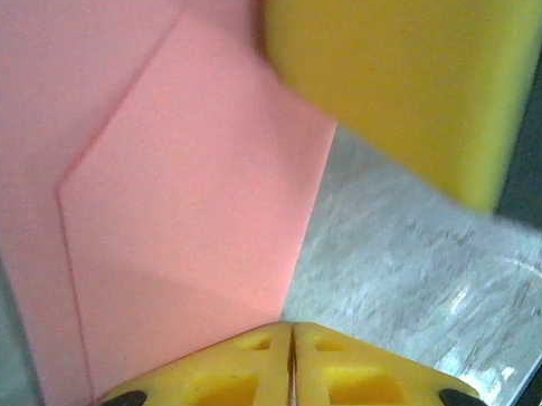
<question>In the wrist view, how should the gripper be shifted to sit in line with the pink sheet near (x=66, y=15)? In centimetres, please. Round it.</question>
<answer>Slide 3cm to the left and 7cm up.</answer>
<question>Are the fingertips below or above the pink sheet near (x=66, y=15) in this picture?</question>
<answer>The fingertips appear below the pink sheet near (x=66, y=15) in the picture.</answer>
